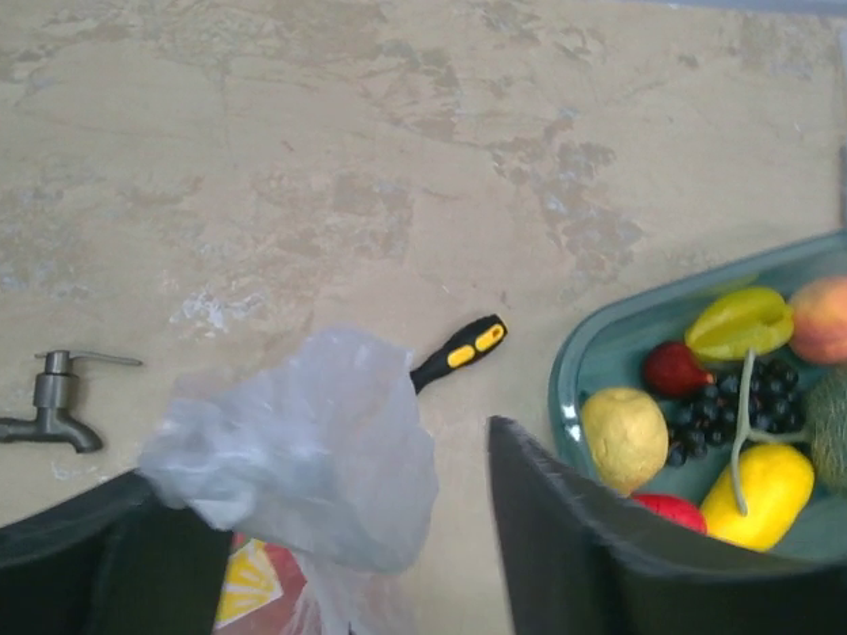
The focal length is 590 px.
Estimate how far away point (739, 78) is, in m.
0.618
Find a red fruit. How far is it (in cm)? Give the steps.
Position in the image: (675, 376)
Edges: (653, 349), (690, 393)
Apparent span = sqrt((690 - 653)**2 + (393 - 349)**2) = 57 px
True span ~ 4.7 cm
Distance from the camera = focal length * true span / apparent span = 590 * 4.7 / 57 = 48.6 cm
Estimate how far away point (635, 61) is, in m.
0.604
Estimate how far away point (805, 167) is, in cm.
60.4
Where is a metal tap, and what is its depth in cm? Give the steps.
Position in the image: (56, 428)
Edges: (39, 441), (48, 352)
Apparent span = sqrt((48 - 39)**2 + (441 - 352)**2) = 89 px
True span ~ 6.7 cm
Distance from the camera = focal length * true span / apparent span = 590 * 6.7 / 89 = 44.4 cm
